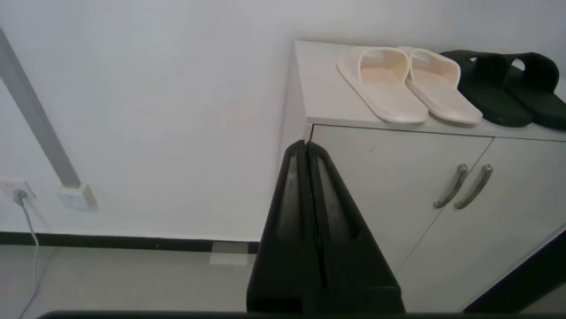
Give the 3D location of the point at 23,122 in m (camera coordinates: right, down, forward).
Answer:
(-0.648, -0.102, 0.724)

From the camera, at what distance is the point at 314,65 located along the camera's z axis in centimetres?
52.3

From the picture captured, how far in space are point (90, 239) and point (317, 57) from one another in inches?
39.63

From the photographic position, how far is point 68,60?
0.637 meters

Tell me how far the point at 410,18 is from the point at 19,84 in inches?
35.15

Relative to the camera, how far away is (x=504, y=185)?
498 mm

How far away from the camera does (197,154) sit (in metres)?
0.814

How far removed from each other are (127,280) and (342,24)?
1.048 m

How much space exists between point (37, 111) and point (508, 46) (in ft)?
3.791

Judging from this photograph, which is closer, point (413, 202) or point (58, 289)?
point (413, 202)

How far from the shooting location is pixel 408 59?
464 millimetres

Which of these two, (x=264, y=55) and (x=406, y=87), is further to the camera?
(x=264, y=55)

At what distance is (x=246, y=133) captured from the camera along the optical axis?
2.539 ft

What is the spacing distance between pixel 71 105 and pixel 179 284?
26.45 inches

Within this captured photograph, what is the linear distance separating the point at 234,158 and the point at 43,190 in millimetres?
607

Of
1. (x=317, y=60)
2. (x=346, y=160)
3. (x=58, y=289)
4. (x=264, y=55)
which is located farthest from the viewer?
(x=58, y=289)

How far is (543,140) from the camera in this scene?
1.443ft

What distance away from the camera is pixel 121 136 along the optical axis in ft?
2.513

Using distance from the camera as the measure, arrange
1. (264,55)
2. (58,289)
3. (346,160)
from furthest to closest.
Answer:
1. (58,289)
2. (264,55)
3. (346,160)

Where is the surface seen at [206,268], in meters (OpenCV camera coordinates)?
(-0.269, 0.391, 1.061)

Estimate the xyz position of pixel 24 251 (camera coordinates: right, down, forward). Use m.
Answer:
(-0.909, 0.315, 1.021)

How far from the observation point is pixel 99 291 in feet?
3.186
